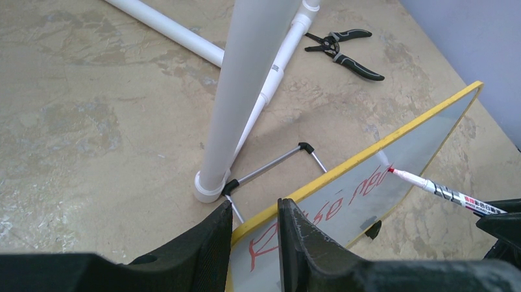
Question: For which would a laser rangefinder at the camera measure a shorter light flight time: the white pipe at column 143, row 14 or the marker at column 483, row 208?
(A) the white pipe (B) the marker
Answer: B

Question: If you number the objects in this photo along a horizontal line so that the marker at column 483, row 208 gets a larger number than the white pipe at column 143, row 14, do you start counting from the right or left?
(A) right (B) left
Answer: B

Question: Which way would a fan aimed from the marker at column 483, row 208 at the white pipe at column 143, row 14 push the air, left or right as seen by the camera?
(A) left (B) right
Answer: A

